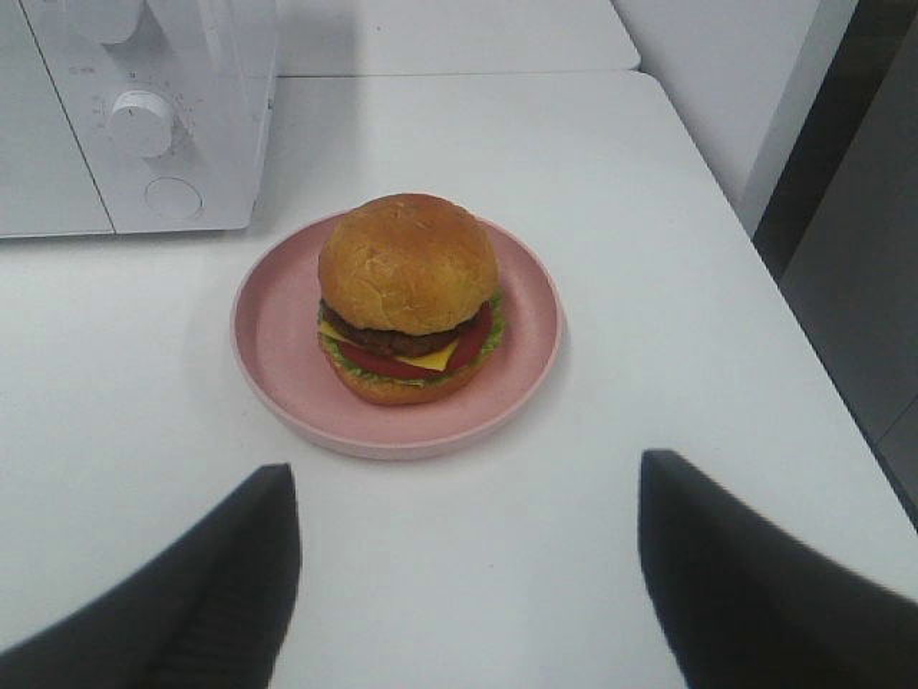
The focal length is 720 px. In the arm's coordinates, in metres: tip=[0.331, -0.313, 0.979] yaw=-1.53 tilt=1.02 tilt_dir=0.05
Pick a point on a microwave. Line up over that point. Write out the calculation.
Microwave: pixel (135, 101)
Going straight down, the gripper lands: below the image
Gap right in the image ≈ -0.184 m
Gap up in the image ≈ 0.312 m
Image right, in the arm's axes = (cos(yaw), sin(yaw)) = (cos(-1.53), sin(-1.53)) = (0.041, -0.999)
Image up, in the arm's axes = (-sin(yaw), cos(yaw)) = (0.999, 0.041)
Move = gap right · image right + gap up · image up = -0.184 · (0.041, -0.999) + 0.312 · (0.999, 0.041) = (0.304, 0.197) m
Goal = tip + move = (0.331, -0.313) + (0.304, 0.197) = (0.635, -0.116) m
Length of the move = √(0.304² + 0.197²) = 0.362 m
Lined up already (within 0.02 m)? 0.362 ≥ 0.02, so no
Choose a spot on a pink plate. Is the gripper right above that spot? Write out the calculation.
Pink plate: pixel (278, 355)
Going straight down, the gripper lands: below the image
Gap right in the image ≈ -0.106 m
Gap up in the image ≈ 0.206 m
Image right, in the arm's axes = (cos(yaw), sin(yaw)) = (cos(-1.53), sin(-1.53)) = (0.041, -0.999)
Image up, in the arm's axes = (-sin(yaw), cos(yaw)) = (0.999, 0.041)
Move = gap right · image right + gap up · image up = -0.106 · (0.041, -0.999) + 0.206 · (0.999, 0.041) = (0.201, 0.114) m
Goal = tip + move = (0.331, -0.313) + (0.201, 0.114) = (0.532, -0.199) m
Length of the move = √(0.201² + 0.114²) = 0.231 m
Lined up (within 0.02 m)? 0.231 ≥ 0.02, so no
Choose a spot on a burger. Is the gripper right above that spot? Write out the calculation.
Burger: pixel (409, 309)
Going straight down, the gripper lands: below the image
Gap right in the image ≈ -0.022 m
Gap up in the image ≈ 0.187 m
Image right, in the arm's axes = (cos(yaw), sin(yaw)) = (cos(-1.53), sin(-1.53)) = (0.041, -0.999)
Image up, in the arm's axes = (-sin(yaw), cos(yaw)) = (0.999, 0.041)
Move = gap right · image right + gap up · image up = -0.022 · (0.041, -0.999) + 0.187 · (0.999, 0.041) = (0.186, 0.030) m
Goal = tip + move = (0.331, -0.313) + (0.186, 0.030) = (0.517, -0.283) m
Length of the move = √(0.186² + 0.030²) = 0.188 m
Lined up (within 0.02 m)? 0.188 ≥ 0.02, so no
